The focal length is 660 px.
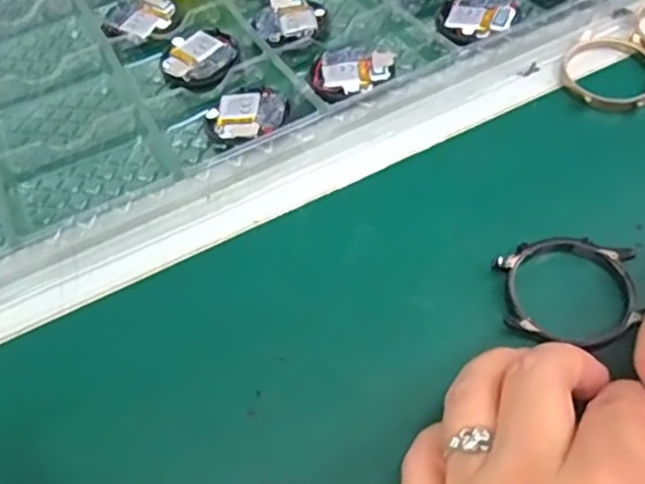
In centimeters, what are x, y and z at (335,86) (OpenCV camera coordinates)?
(0.6, -7.5, 31.7)

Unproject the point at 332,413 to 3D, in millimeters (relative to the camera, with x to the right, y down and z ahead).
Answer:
(3, 61, 235)

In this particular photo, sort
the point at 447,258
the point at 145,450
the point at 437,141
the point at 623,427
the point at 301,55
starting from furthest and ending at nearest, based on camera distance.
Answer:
the point at 301,55 → the point at 437,141 → the point at 447,258 → the point at 145,450 → the point at 623,427

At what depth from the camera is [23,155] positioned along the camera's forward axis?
12.59 inches

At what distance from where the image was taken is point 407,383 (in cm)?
24.0

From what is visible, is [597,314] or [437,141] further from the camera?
[437,141]

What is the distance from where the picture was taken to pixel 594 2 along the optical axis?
0.342m

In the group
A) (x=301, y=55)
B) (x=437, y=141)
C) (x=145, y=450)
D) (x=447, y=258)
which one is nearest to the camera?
(x=145, y=450)

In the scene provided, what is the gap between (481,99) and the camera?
0.317 meters

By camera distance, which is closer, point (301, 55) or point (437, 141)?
point (437, 141)

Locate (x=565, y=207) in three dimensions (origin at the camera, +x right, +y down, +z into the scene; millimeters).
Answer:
(105, -15, 284)

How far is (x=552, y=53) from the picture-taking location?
32.9cm

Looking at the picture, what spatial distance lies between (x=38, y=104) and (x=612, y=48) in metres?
0.296

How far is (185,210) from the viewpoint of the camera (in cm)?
28.9

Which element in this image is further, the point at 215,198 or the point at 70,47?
the point at 70,47

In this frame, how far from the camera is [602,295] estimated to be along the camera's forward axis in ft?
0.834

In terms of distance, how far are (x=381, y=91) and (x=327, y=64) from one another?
0.033 meters

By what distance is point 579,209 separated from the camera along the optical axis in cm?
28.1

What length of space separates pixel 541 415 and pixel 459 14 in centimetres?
23.2

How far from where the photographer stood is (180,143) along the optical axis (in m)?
0.313

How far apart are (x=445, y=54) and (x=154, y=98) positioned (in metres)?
0.149

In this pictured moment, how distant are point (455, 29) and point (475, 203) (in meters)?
0.104

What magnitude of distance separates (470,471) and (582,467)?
31mm
